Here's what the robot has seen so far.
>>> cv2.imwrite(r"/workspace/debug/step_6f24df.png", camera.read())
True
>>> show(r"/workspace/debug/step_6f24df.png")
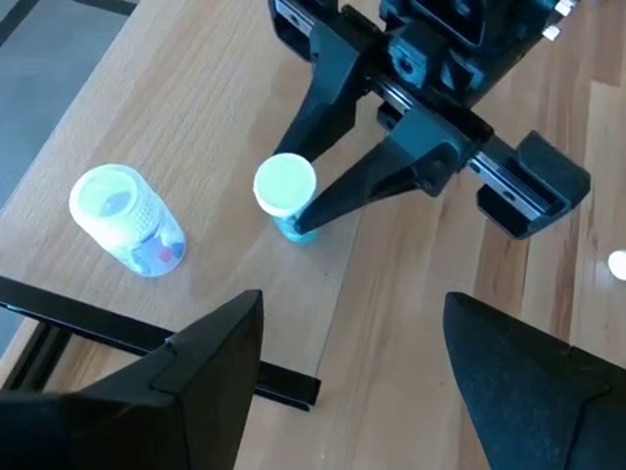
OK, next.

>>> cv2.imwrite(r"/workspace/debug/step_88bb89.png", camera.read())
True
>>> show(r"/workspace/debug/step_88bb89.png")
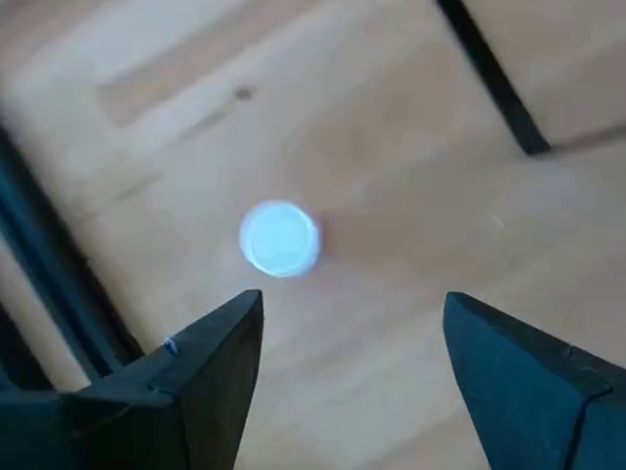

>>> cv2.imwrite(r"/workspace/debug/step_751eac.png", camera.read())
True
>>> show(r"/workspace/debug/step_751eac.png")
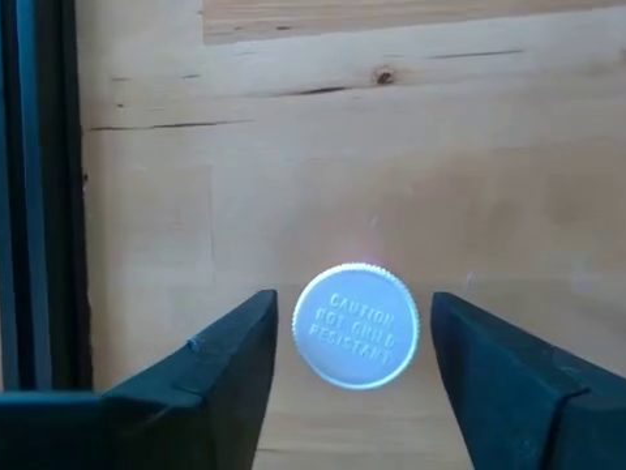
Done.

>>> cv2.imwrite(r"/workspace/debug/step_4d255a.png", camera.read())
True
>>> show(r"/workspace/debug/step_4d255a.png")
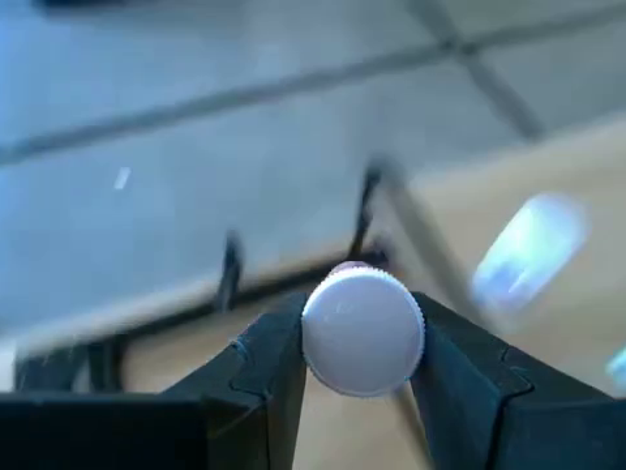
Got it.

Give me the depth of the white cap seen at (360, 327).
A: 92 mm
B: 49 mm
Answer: A: 92 mm
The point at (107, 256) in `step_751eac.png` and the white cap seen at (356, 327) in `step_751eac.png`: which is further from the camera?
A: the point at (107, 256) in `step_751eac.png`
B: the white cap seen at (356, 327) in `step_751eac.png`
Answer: A: the point at (107, 256) in `step_751eac.png`
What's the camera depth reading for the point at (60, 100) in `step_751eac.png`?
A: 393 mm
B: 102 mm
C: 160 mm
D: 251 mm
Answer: C: 160 mm
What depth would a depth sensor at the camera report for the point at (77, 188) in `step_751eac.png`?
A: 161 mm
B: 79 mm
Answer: A: 161 mm
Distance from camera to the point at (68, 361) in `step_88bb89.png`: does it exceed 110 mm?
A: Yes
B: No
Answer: A: Yes
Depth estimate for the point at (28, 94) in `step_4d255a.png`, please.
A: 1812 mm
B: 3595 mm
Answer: A: 1812 mm
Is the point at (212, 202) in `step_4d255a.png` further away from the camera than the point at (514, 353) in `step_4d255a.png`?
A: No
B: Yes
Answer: B: Yes
